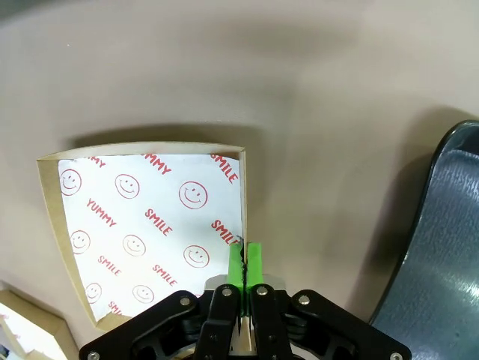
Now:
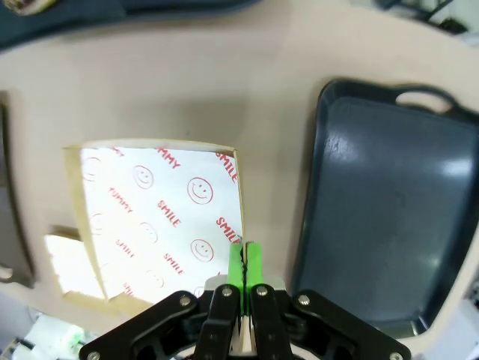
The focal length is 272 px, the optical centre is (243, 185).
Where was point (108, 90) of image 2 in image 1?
[28, 108]
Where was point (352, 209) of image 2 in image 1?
[422, 318]
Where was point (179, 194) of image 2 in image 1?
moved
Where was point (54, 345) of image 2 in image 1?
out of view
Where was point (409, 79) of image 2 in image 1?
out of view
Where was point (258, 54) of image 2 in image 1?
[311, 44]
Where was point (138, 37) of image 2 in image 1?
[73, 10]
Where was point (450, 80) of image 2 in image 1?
out of view
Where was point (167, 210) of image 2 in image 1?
moved
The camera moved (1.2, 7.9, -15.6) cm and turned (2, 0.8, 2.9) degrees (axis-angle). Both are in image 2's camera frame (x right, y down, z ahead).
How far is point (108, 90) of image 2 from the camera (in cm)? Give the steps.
In image 1: (28, 108)
Lens distortion: too large to triangulate
Depth by eye ≈ 30.4 cm
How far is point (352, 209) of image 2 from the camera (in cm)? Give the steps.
In image 1: (422, 318)
Lens distortion: too large to triangulate
Depth by eye ≈ 32.7 cm
